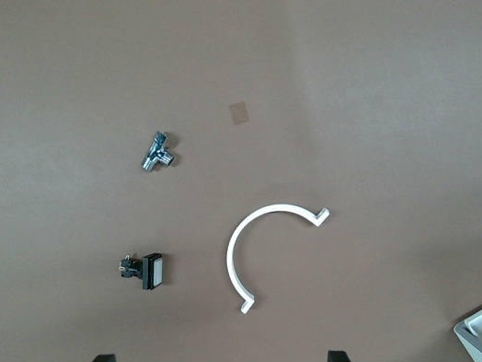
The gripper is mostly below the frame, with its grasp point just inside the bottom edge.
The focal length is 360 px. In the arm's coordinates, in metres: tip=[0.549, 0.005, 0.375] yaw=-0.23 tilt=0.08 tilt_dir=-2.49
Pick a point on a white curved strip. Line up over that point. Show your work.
White curved strip: pixel (315, 220)
Where the gripper would land: (253, 227)
Error right in the image ≈ 0.091 m
Error up in the image ≈ 0.013 m
Image right, in the arm's axes = (cos(yaw), sin(yaw)) = (cos(-0.23), sin(-0.23)) = (0.974, -0.228)
Image up, in the arm's axes = (-sin(yaw), cos(yaw)) = (0.228, 0.974)
Move = error right · image right + error up · image up = 0.091 · (0.974, -0.228) + 0.013 · (0.228, 0.974) = (0.092, -0.008) m
Goal = tip + move = (0.549, 0.005) + (0.092, -0.008) = (0.641, -0.003) m
Distance to move = √(0.092² + (-0.008)²) = 0.092 m
Lined up before moving (within 0.02 m)? 0.092 ≥ 0.02, so no
